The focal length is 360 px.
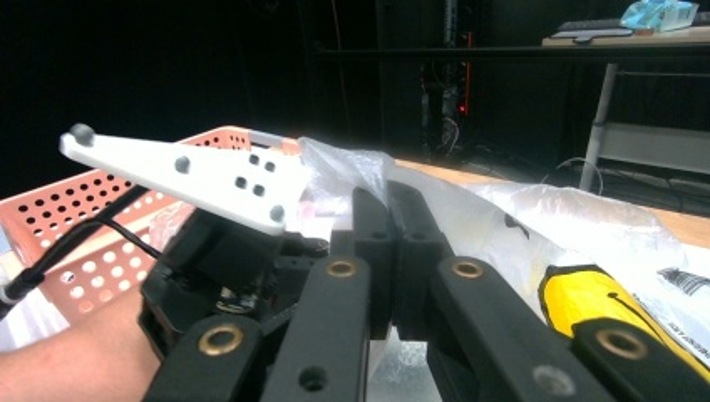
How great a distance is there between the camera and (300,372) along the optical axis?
47mm

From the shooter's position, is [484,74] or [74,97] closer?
[74,97]

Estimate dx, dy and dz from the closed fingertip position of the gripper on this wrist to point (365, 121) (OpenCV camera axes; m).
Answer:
(0.044, -0.351, 1.432)

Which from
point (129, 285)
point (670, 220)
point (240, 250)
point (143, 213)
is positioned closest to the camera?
point (240, 250)

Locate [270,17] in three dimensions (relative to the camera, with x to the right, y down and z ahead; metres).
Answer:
(-0.312, -0.693, 1.358)

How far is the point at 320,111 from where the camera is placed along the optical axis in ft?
4.873

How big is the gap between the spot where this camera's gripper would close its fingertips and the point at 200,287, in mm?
87

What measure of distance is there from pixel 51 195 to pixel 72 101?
0.671m

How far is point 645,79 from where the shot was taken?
1.273 metres

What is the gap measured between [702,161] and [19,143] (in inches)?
80.55

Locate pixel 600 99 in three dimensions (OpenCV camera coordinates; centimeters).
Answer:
(92.5, -38.4, 135.0)

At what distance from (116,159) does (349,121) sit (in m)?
1.519

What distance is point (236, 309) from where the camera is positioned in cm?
15.1

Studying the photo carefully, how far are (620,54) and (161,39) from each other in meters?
1.208

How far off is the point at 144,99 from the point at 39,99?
24.6cm

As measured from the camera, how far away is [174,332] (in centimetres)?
13.8

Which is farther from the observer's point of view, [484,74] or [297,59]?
[484,74]

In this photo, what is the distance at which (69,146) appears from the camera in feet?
0.354

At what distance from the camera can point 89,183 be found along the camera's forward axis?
43.2 cm

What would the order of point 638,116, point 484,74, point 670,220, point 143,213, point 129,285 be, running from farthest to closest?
point 484,74
point 638,116
point 143,213
point 670,220
point 129,285

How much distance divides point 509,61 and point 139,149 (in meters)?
1.037

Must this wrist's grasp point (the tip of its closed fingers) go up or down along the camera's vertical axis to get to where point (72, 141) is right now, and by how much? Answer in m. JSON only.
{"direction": "up", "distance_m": 0.026}

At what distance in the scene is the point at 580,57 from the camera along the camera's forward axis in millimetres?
881

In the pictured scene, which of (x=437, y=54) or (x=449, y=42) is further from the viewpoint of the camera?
(x=449, y=42)

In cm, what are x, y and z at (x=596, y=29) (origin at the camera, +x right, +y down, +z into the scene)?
(71.8, -51.0, 106.3)

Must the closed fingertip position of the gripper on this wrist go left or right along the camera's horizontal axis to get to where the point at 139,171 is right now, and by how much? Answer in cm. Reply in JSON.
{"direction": "left", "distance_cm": 7.7}

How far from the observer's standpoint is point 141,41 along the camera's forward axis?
101.6 cm
